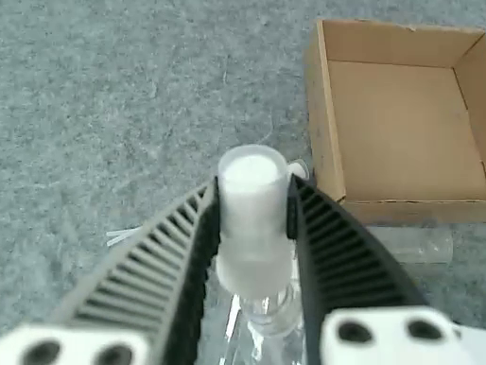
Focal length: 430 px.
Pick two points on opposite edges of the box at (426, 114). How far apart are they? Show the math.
Physical size ≈ 18.9 cm
Endpoints: (426, 26), (426, 225)
Size in the image = 225 - 26 = 199 px
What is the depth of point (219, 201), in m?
0.130
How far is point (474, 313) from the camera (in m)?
0.333
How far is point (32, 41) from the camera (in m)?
0.414
